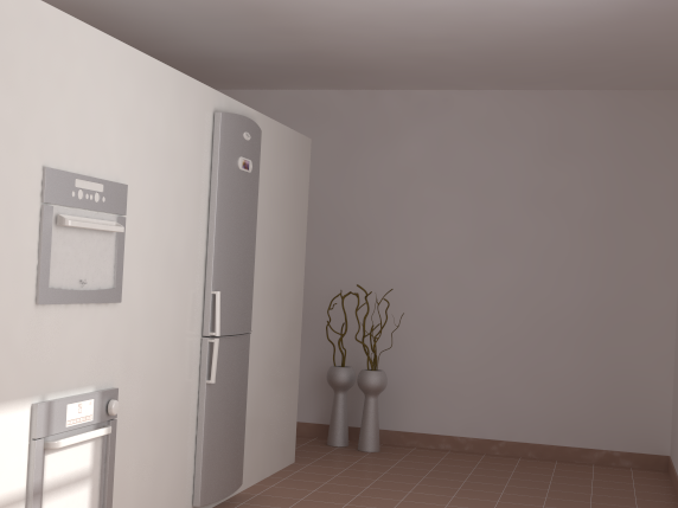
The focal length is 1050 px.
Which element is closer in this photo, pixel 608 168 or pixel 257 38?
pixel 257 38

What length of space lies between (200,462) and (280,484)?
1007mm

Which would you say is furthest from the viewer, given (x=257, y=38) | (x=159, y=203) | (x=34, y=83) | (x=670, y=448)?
(x=670, y=448)

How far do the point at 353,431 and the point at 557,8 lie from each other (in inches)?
138

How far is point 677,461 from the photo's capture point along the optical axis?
6.27 metres

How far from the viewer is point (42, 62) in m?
3.39

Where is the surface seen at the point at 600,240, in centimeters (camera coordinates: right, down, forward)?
(174, -9, 708)

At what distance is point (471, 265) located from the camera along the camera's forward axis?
23.9 ft

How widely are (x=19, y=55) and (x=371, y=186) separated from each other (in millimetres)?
4390

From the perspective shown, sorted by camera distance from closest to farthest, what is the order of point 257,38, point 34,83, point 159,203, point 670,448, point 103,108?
point 34,83
point 103,108
point 159,203
point 257,38
point 670,448

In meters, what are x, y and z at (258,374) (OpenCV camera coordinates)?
(-0.44, 0.66, 5.71)

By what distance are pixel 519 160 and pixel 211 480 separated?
340cm

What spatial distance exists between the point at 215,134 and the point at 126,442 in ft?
5.00

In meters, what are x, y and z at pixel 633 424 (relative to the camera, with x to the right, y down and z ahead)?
(1.94, 1.12, 6.99)

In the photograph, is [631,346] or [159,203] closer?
[159,203]

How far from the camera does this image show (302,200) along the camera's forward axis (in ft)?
21.0

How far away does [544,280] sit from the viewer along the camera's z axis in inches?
282

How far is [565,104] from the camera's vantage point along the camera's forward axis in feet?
23.5

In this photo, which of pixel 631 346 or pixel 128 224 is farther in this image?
pixel 631 346

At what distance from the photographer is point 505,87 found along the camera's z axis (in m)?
7.15

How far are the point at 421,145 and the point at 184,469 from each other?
3.43 metres

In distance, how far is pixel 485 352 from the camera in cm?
724

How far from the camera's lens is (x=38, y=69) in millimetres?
3374
